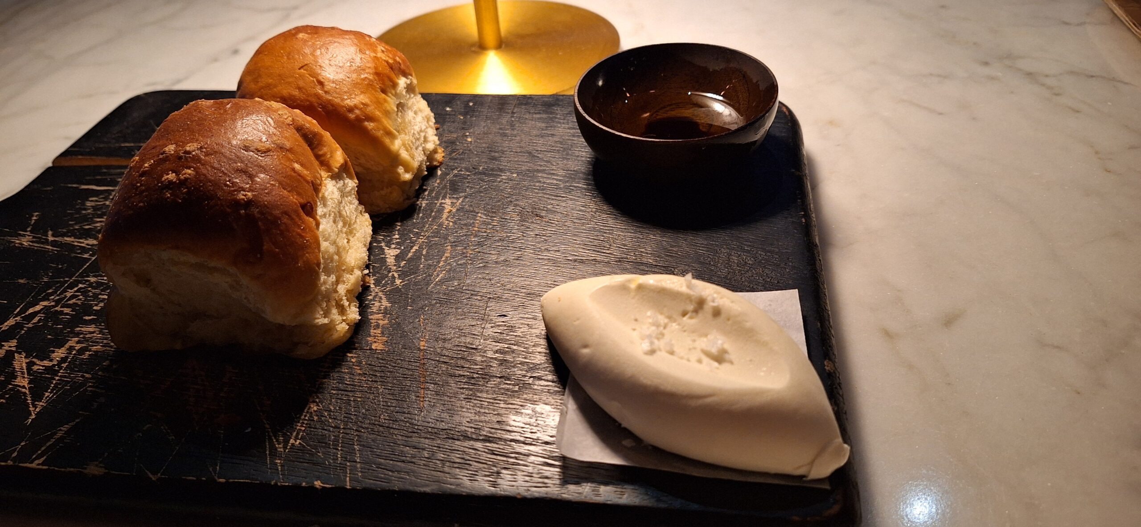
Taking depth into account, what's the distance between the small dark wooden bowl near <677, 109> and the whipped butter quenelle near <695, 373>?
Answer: 14.3 cm or so.
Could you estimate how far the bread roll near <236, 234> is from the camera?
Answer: I'd estimate 22.9 cm.
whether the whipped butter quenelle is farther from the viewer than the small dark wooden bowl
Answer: No.
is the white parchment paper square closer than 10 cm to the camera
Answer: No.
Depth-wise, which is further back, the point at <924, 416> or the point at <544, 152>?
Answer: The point at <544, 152> is further.
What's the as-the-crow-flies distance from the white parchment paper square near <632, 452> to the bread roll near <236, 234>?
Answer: Best guess: 12.6 cm.
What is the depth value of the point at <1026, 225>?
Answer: Its depth is about 29.4 cm.
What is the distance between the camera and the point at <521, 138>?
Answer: Roughly 33.3 cm.
